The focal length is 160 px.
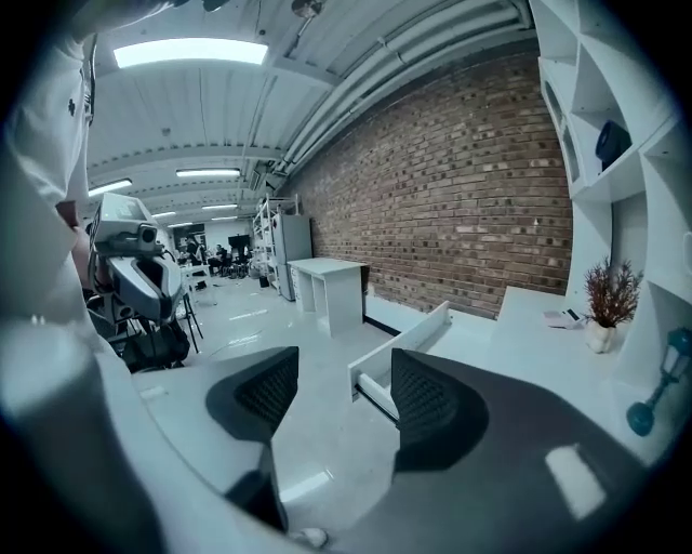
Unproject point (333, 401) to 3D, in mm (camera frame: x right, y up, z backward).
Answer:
(-89, -886, -943)

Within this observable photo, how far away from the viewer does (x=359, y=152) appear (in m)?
1.675

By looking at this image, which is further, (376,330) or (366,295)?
(366,295)

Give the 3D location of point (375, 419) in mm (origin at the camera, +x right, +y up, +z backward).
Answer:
(179, -904, -797)

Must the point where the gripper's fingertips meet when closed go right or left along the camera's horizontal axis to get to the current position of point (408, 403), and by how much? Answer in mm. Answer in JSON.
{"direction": "right", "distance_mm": 40}

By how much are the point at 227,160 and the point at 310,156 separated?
1.907 m

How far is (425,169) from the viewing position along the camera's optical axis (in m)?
1.144

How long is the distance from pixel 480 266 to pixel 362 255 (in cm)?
127.2

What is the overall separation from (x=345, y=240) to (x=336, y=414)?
1916mm

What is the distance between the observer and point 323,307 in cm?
179.6

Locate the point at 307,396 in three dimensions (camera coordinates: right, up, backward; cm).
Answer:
(-27.8, -88.6, -98.5)

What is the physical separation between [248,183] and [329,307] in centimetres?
475.4

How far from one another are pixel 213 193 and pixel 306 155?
169.07 inches

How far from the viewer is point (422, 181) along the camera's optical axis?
3.931 ft

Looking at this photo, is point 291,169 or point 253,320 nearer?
point 253,320

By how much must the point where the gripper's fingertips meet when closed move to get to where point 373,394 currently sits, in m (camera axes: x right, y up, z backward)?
(0.074, -0.251, -0.242)

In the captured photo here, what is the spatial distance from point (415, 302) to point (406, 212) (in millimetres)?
842

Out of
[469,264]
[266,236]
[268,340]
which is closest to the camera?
[469,264]

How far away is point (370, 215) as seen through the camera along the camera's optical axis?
1.761 meters

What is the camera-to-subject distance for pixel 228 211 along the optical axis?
5.075 metres

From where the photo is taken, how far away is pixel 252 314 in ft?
7.780

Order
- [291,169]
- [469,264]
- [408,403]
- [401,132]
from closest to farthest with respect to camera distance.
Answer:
[408,403] → [469,264] → [401,132] → [291,169]

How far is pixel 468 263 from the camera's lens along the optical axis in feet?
3.395

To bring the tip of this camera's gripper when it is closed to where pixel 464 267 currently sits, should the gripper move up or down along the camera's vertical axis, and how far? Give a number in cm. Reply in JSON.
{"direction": "up", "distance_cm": 8.8}

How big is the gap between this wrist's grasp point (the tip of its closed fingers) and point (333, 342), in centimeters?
168.8

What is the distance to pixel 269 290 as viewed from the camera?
11.801 feet
